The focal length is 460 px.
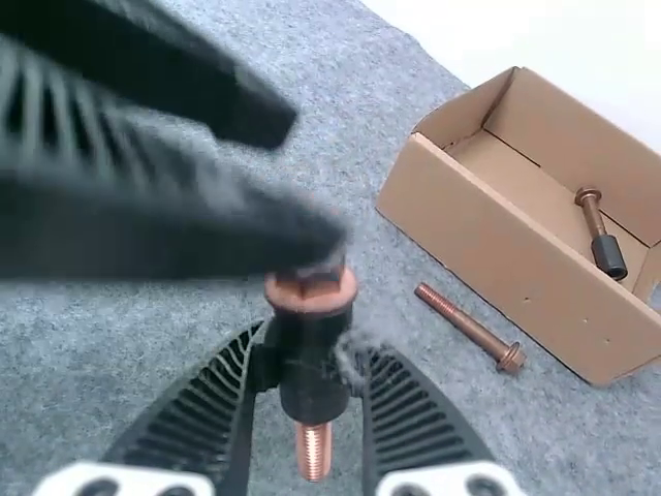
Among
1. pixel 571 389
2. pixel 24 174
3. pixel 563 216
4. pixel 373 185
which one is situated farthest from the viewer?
pixel 563 216

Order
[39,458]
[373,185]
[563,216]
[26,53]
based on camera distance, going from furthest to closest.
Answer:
[563,216], [373,185], [39,458], [26,53]

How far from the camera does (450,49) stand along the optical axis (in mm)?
488

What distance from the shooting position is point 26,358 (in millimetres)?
207

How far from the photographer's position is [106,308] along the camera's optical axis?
0.231 m

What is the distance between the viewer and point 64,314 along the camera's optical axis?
0.223 meters

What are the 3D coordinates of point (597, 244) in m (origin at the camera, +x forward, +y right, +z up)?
(0.364, 0.200, 0.003)

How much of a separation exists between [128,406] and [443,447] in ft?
0.563

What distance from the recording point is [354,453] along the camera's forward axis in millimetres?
226

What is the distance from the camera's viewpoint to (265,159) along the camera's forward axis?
1.074ft

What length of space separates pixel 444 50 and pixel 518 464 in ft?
1.331

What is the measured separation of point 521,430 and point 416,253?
123 millimetres

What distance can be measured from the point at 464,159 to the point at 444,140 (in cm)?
3.5

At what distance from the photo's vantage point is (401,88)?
1.448 ft

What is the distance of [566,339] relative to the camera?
0.285m

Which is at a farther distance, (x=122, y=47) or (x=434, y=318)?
(x=434, y=318)

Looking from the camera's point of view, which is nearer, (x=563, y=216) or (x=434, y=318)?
(x=434, y=318)

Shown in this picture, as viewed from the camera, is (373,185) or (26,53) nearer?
(26,53)

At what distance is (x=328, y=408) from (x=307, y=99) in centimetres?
31.1

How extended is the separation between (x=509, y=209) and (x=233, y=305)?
0.536 ft

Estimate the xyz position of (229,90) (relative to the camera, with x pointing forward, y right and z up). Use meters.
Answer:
(0.094, -0.022, 0.032)

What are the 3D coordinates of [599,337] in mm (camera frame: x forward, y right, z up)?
(270, 149, -51)

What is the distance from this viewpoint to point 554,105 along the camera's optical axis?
1.282 ft
